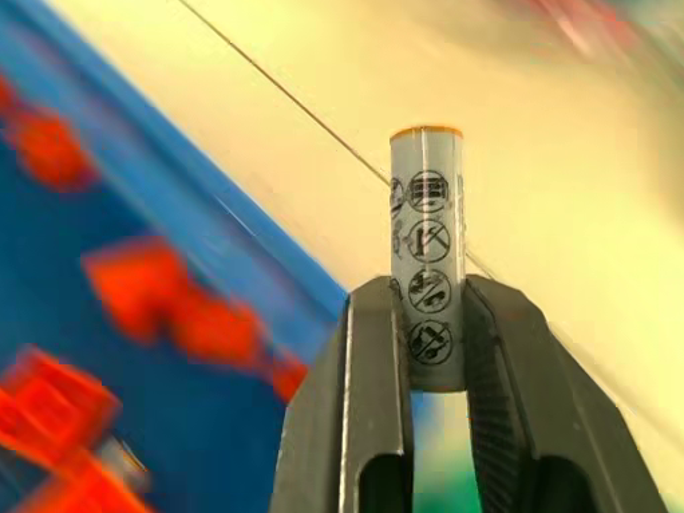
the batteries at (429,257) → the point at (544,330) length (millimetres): 26
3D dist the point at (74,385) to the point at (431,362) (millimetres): 153
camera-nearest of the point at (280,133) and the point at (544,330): point at (544,330)
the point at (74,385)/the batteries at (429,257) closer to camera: batteries at (429,257)
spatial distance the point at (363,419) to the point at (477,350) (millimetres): 27
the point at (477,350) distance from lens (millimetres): 81
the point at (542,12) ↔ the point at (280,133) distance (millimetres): 197
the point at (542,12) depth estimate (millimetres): 340
